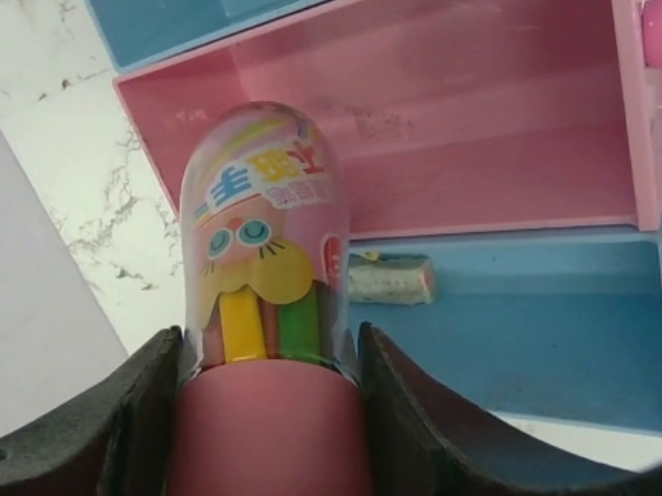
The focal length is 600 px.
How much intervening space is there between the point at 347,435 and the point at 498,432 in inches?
1.43

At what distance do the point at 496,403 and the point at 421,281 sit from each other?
0.238ft

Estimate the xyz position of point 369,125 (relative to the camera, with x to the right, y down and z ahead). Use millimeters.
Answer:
(16, -52, 258)

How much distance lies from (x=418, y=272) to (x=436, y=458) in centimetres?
20.2

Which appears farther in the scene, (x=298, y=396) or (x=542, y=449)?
(x=298, y=396)

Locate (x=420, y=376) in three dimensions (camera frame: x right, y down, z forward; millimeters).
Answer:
(16, 23, 108)

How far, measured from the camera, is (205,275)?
13.8 cm

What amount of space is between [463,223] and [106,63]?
22.5 centimetres

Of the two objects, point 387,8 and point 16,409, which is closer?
point 387,8

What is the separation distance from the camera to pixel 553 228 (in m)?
0.171

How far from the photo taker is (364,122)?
0.258 meters

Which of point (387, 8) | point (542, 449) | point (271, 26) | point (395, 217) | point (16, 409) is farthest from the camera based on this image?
point (16, 409)

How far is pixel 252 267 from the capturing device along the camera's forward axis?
0.435 feet

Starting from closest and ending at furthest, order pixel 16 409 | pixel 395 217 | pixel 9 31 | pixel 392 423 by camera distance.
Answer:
pixel 392 423 → pixel 395 217 → pixel 9 31 → pixel 16 409

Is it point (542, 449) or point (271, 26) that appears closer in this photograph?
point (542, 449)

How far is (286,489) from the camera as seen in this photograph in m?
0.100

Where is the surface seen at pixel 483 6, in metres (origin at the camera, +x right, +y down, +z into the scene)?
(0.052, -0.083, 0.215)

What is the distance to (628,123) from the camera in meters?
0.143

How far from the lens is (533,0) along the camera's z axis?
0.679 ft

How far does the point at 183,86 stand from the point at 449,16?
0.106 m

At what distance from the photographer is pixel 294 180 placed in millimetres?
153

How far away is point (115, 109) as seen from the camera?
329 millimetres

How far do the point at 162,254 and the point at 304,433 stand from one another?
29.2 cm
